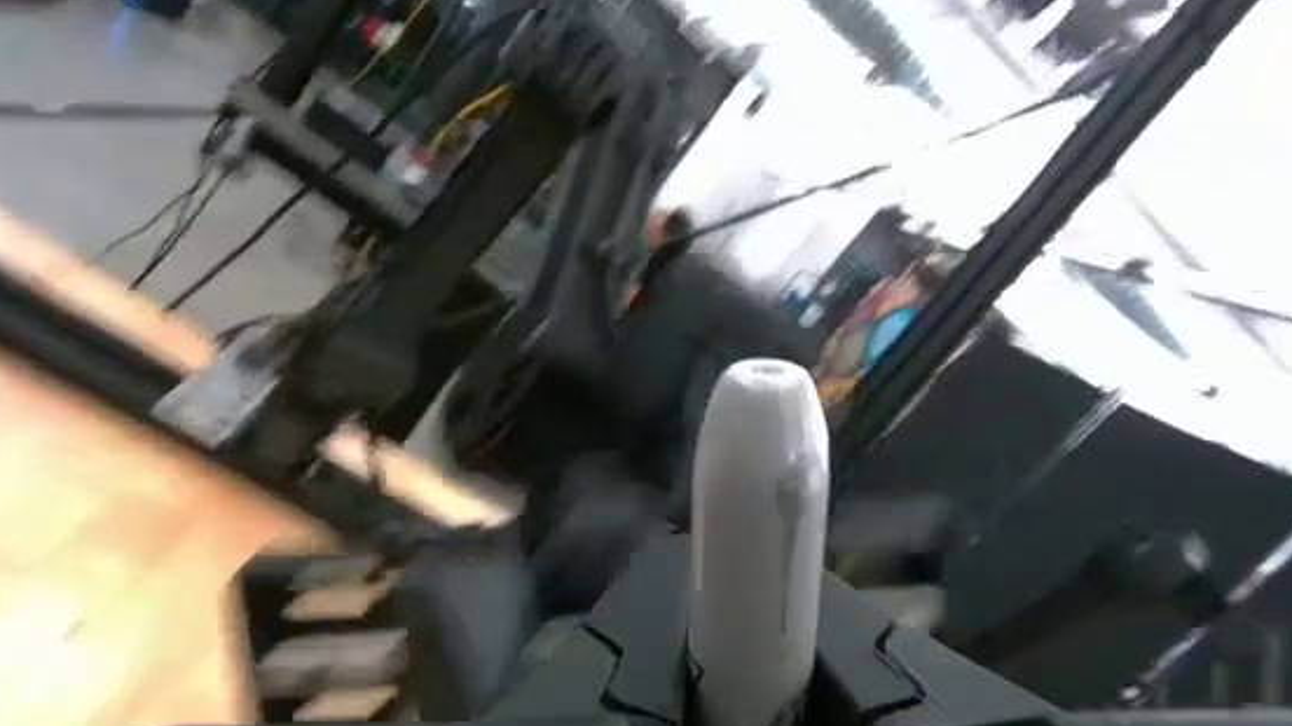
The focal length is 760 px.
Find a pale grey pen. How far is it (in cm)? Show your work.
Pixel: (754, 497)
Edges: (686, 593), (817, 600)
Apparent size = √((817 - 686)² + (600 - 593)²) = 131 px
Real size ≈ 1.2 cm
Distance = focal length × real size / apparent size = 760 × 1.2 / 131 = 7.0 cm
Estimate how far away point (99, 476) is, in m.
0.478
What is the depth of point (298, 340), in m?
0.568
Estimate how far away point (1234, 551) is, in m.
2.196
